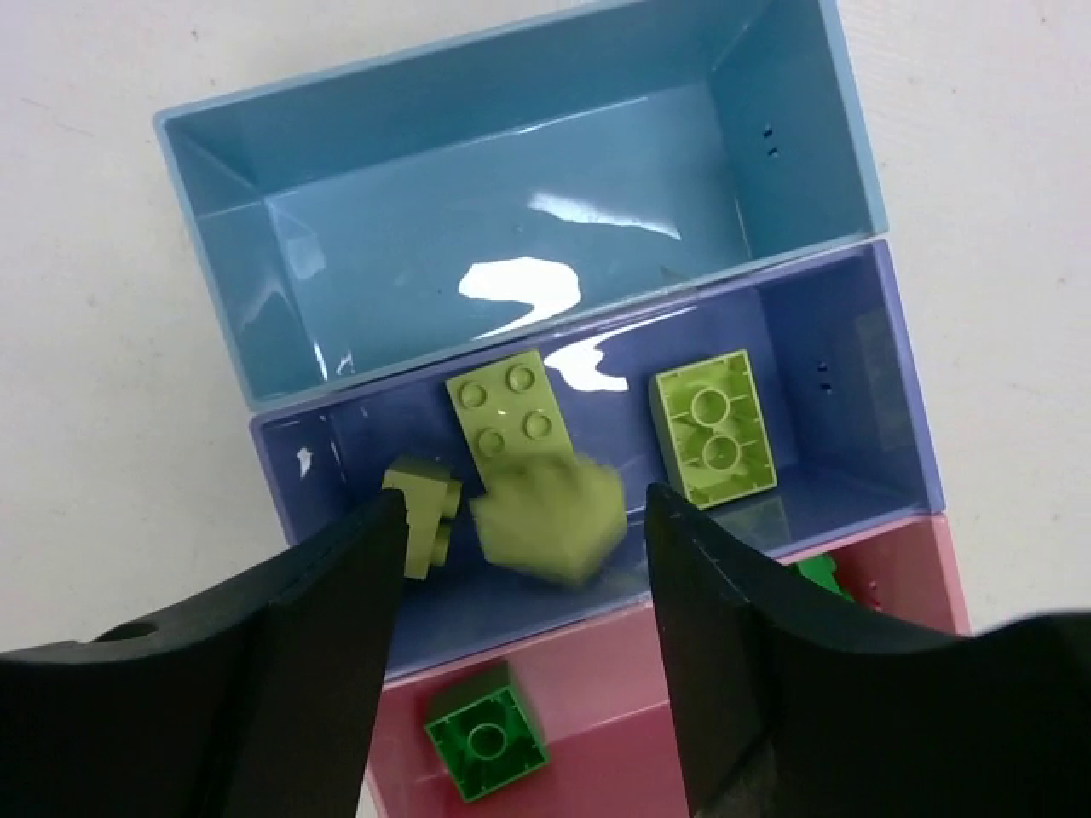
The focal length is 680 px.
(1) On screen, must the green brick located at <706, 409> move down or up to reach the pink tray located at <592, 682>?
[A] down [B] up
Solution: A
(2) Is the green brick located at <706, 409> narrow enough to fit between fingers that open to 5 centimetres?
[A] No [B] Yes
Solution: B
